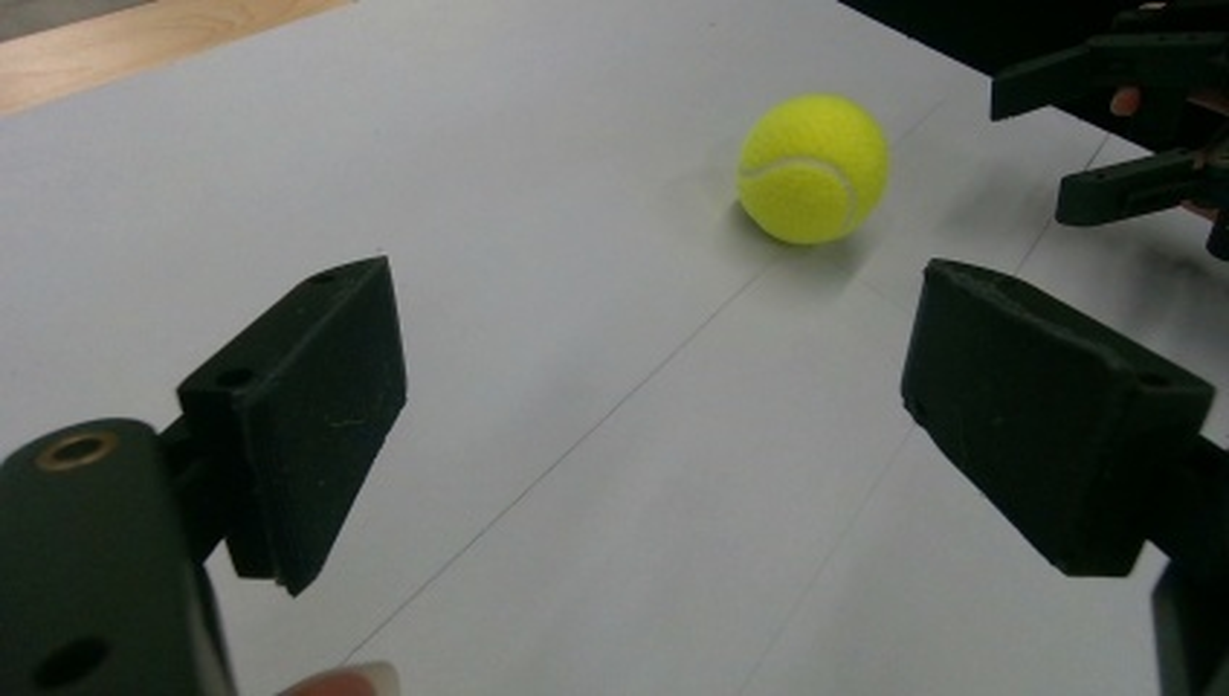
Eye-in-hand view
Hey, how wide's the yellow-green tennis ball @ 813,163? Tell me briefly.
About 63mm.
